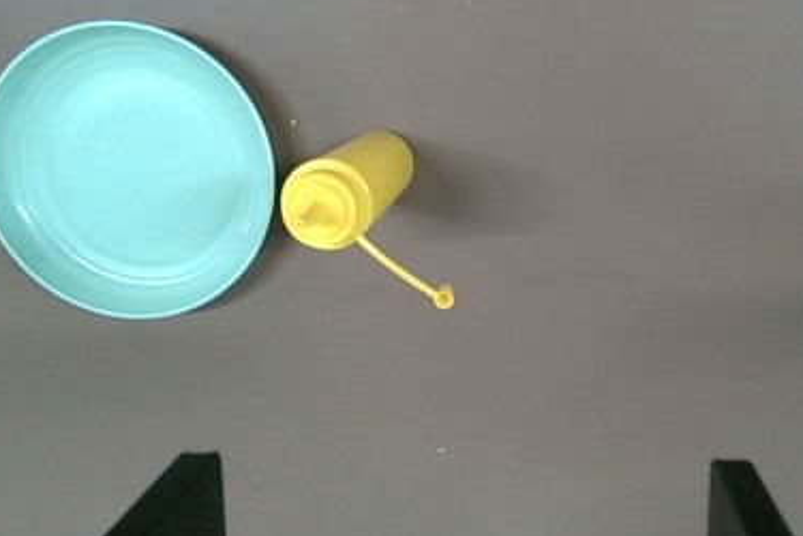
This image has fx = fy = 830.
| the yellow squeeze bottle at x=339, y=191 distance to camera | 40.8 centimetres. |
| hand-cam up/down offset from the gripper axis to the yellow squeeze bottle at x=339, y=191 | Up: 2.3 centimetres. |
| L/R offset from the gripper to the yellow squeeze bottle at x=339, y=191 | Left: 8.0 centimetres. |
